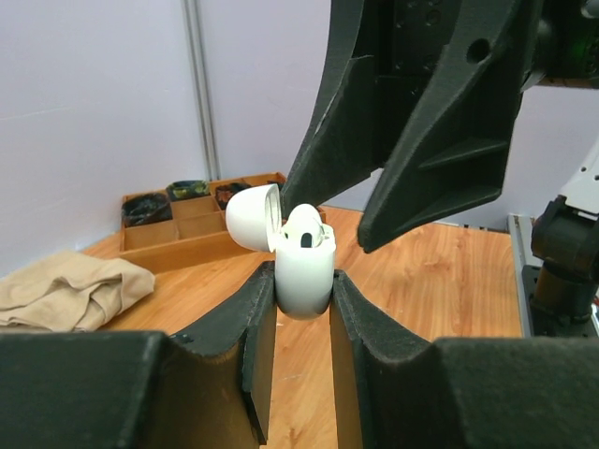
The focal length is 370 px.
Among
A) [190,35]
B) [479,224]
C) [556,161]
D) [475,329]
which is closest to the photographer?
[475,329]

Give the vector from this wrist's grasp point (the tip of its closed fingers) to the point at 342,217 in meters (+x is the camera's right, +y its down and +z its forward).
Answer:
(0.077, -0.040, 0.610)

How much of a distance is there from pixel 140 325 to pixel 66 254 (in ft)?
0.745

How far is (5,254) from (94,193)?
0.592 feet

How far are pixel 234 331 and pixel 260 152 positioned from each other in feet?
2.894

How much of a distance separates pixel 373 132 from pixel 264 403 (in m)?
0.139

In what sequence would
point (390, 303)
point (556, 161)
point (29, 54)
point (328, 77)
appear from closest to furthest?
point (328, 77) → point (390, 303) → point (29, 54) → point (556, 161)

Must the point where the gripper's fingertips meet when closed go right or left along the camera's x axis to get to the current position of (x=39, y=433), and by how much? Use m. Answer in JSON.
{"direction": "left", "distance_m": 0.021}

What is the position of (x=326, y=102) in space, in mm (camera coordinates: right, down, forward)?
(9, -56, 163)

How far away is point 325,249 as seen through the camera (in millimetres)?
118

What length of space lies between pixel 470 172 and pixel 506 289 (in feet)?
1.447

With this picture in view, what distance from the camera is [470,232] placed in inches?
27.02

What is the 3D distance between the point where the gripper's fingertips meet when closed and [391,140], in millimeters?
91

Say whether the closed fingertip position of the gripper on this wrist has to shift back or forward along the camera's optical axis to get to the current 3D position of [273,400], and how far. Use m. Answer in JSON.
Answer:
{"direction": "forward", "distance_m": 0.223}

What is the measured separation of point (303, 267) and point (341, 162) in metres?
0.076

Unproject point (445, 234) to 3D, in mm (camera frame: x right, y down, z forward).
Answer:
(262, 12, 684)

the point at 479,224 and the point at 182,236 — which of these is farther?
the point at 479,224

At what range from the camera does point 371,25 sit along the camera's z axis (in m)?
0.164

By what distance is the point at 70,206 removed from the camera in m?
0.660

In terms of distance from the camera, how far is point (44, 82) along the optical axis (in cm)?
58.2

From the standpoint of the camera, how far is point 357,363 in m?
0.062

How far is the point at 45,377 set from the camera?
0.032 m

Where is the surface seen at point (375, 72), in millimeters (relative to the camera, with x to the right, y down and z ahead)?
(34, -74, 174)

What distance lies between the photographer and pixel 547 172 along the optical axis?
2.278ft

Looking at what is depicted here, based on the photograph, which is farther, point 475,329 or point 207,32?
point 207,32

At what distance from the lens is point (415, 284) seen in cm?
54.5
